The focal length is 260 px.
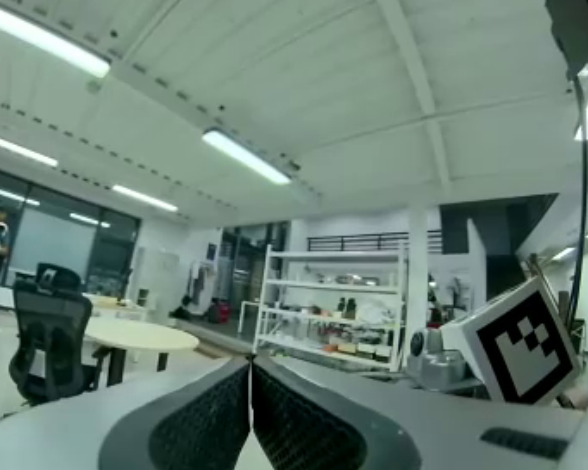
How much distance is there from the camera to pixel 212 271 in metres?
6.434

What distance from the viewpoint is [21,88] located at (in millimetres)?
1824

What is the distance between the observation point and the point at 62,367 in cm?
109.5

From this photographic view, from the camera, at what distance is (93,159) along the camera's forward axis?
325.8 cm

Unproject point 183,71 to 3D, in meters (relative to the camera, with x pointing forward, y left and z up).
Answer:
(2.008, 0.963, 1.525)

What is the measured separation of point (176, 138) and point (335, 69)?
7.219ft

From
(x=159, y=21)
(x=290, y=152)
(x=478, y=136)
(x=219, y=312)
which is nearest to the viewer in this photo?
(x=159, y=21)

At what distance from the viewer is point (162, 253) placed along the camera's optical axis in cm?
567.9

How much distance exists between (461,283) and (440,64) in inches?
279.40

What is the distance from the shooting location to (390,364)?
293.4 centimetres

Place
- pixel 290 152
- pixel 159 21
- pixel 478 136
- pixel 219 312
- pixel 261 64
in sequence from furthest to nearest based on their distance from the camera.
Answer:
pixel 219 312 → pixel 290 152 → pixel 478 136 → pixel 261 64 → pixel 159 21

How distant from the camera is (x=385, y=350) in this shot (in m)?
3.009

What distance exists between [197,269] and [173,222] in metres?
1.345

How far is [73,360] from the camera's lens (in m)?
1.133

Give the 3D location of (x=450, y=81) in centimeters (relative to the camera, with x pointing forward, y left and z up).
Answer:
(194.7, -138.9, 128.2)

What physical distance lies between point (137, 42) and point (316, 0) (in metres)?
1.470

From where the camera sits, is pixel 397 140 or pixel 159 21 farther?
pixel 397 140

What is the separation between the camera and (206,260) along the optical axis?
659.9 centimetres

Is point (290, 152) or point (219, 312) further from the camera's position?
point (219, 312)

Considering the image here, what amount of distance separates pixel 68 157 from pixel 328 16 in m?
4.820

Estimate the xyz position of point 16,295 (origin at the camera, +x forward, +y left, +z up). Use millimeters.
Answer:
(993, 1604, -379)

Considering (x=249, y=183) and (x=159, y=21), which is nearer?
(x=159, y=21)

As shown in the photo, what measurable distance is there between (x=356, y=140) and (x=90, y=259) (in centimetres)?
581.2
